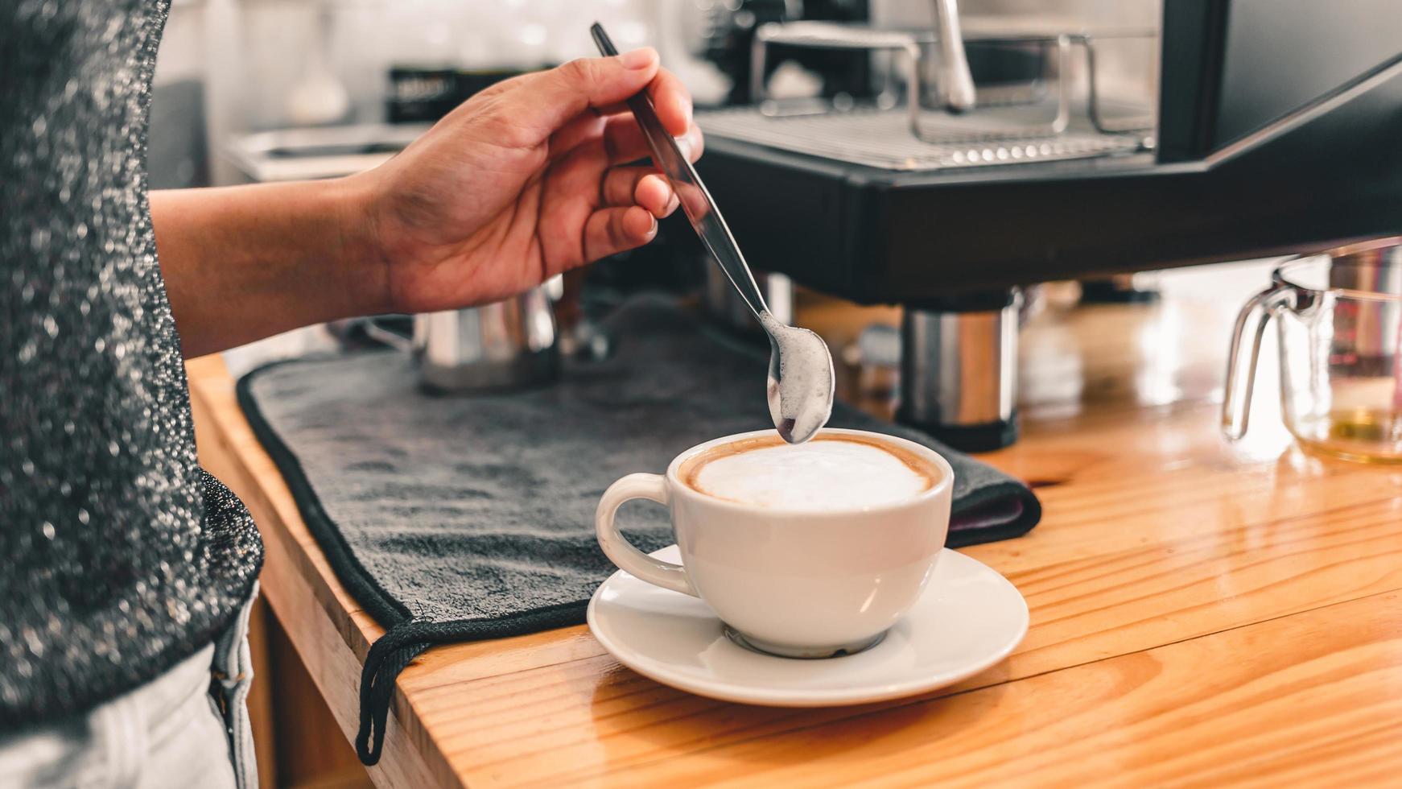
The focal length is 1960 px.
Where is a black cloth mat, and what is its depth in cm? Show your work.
Pixel: (519, 477)
Edges: (300, 505), (1018, 482)
Size in the image = √((1018 − 300)² + (505 − 482)²) = 718 px
Physical size ≈ 32.0 cm
Depth = focal length × physical size ÷ size in the image = 1960 × 32.0 ÷ 718 = 87.4 cm
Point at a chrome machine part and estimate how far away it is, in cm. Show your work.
Pixel: (962, 370)
Edges: (961, 448), (963, 296)
Size in the image = √((963 − 961)² + (448 − 296)²) = 152 px
Physical size ≈ 7.1 cm
Depth = focal length × physical size ÷ size in the image = 1960 × 7.1 ÷ 152 = 91.6 cm
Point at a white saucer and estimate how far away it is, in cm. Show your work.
Pixel: (880, 671)
Edges: (606, 646), (1027, 629)
Size in the image = √((1027 − 606)² + (646 − 629)²) = 421 px
Physical size ≈ 14.1 cm
Depth = focal length × physical size ÷ size in the image = 1960 × 14.1 ÷ 421 = 65.6 cm
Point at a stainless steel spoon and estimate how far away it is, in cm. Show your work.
Pixel: (787, 342)
Edges: (597, 22), (820, 427)
Size in the image = √((820 − 597)² + (427 − 22)²) = 462 px
Physical size ≈ 16.8 cm
Depth = focal length × physical size ÷ size in the image = 1960 × 16.8 ÷ 462 = 71.3 cm
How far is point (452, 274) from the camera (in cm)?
85.9
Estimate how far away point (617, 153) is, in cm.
87.7
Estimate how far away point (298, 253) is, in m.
0.83
